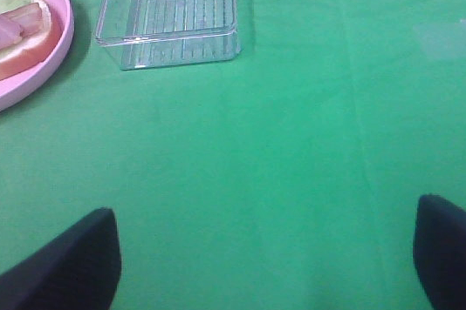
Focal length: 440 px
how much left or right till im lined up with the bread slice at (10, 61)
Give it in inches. 9.4 in to the left
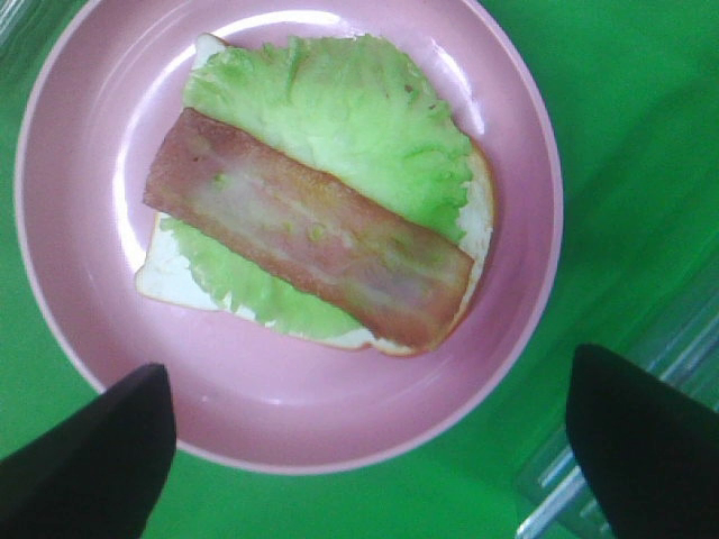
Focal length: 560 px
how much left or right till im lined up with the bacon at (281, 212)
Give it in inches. 1.1 in to the left
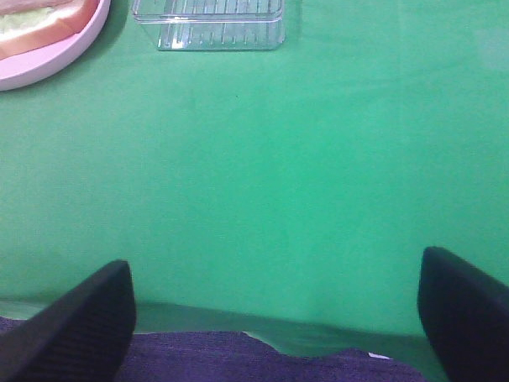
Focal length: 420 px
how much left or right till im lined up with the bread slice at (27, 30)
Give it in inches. 8.7 in to the left
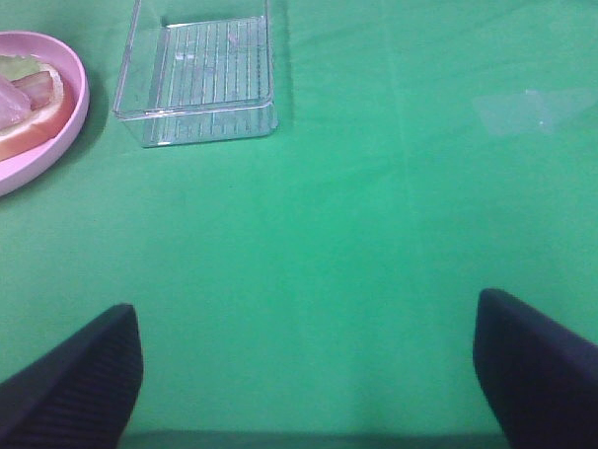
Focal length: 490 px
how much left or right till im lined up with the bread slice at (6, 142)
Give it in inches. 9.7 in to the left
